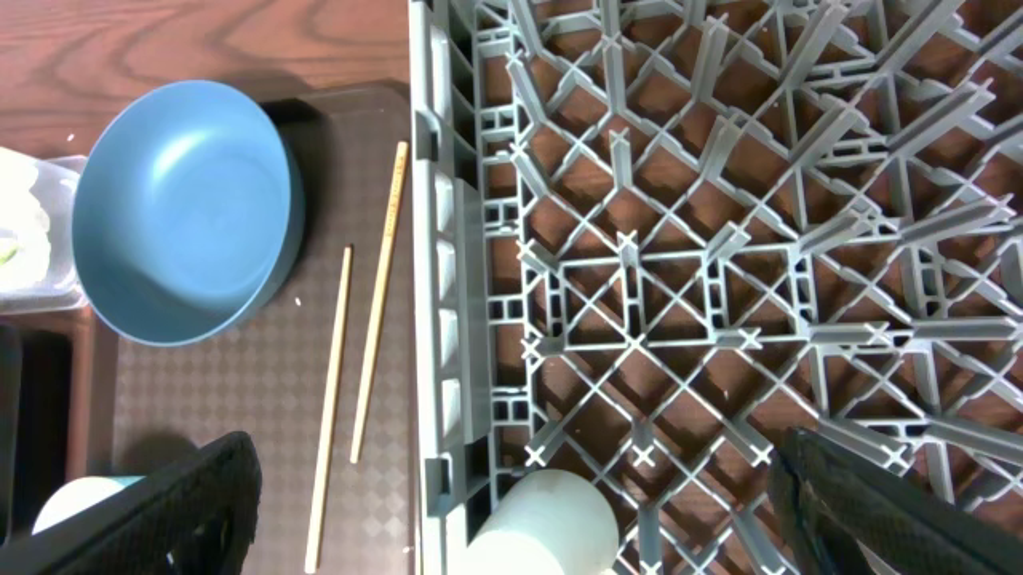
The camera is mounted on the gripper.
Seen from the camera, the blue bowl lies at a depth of 43.5 centimeters.
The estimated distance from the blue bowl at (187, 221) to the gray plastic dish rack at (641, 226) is 37.1 centimeters.
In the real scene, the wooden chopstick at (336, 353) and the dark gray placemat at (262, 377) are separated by 6.9 centimeters, point to point.
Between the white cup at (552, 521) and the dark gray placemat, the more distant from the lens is the dark gray placemat.
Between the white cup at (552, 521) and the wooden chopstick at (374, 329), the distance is 19.0 centimeters.
